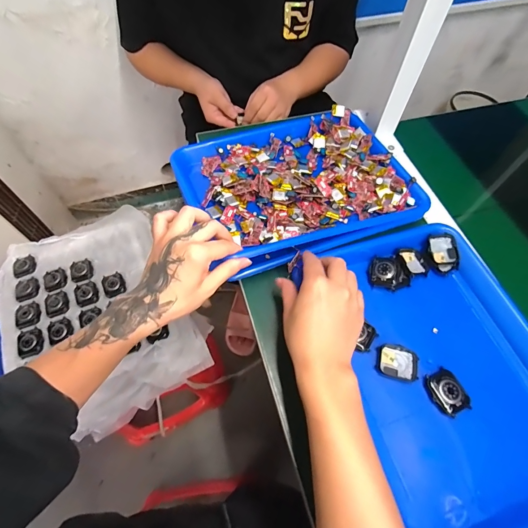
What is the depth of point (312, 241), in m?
0.453
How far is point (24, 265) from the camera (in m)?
0.608
